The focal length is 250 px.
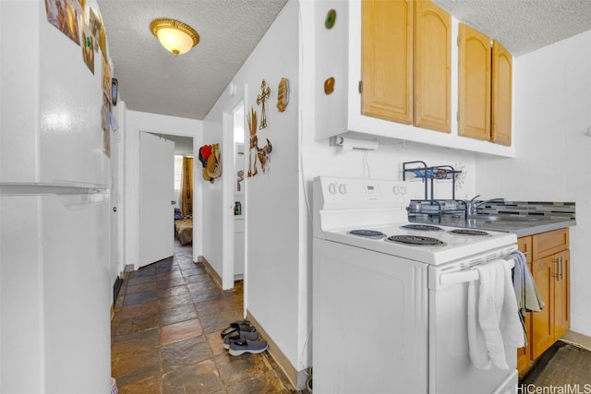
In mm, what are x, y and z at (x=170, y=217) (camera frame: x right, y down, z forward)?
(-2057, 334, 4160)

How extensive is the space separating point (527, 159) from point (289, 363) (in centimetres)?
249

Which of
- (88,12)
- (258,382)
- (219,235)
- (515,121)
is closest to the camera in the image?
(88,12)

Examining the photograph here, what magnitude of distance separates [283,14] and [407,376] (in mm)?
1972

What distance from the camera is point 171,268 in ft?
11.9

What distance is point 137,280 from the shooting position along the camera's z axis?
125 inches

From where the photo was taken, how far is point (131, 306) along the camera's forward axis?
2.44 m

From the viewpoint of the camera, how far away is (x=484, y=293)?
886mm

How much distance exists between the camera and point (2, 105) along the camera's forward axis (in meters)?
0.42

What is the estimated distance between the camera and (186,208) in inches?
324

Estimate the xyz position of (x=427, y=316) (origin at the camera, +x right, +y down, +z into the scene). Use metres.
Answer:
(0.43, 0.39, 0.82)

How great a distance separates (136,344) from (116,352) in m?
0.12

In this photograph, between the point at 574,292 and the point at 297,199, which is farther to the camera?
the point at 574,292

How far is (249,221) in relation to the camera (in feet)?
7.06

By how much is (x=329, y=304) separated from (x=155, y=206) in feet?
11.7

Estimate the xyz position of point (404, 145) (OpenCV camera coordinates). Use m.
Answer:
(0.78, -0.37, 1.81)

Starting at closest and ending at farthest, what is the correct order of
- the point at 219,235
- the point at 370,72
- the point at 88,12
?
the point at 88,12
the point at 370,72
the point at 219,235

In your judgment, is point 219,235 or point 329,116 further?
point 219,235

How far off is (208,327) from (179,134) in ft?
9.57

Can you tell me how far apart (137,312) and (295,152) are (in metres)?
2.14

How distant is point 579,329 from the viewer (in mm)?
1858

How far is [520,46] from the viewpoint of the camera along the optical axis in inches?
80.2

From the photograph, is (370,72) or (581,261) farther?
(581,261)
